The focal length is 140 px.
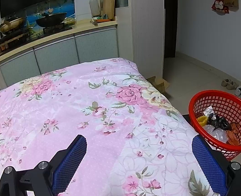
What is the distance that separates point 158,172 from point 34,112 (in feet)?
1.052

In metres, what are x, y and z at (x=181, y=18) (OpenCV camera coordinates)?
(0.991, -1.363, 1.928)

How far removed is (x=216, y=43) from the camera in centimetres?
155.8

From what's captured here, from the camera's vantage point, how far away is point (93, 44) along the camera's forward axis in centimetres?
115.0

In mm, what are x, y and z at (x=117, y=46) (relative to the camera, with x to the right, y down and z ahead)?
(-34, -478, 1259)

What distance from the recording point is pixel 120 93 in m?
0.337

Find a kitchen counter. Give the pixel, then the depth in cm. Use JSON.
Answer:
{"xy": [52, 37], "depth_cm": 95.9}

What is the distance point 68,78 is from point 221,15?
202.0cm

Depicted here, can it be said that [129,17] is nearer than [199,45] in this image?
Yes

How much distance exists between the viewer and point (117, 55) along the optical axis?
130.4cm

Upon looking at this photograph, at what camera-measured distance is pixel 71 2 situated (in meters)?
1.269

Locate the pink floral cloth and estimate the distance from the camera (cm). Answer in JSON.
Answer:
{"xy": [84, 112], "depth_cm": 30.0}

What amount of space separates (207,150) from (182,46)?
2.537 m

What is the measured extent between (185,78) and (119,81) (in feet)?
5.200

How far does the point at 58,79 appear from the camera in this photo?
43.6 centimetres

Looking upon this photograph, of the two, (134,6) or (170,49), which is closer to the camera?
(134,6)

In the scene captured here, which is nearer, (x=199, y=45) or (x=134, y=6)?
(x=134, y=6)

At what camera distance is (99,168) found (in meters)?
0.189

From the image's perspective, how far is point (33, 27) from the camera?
1230mm
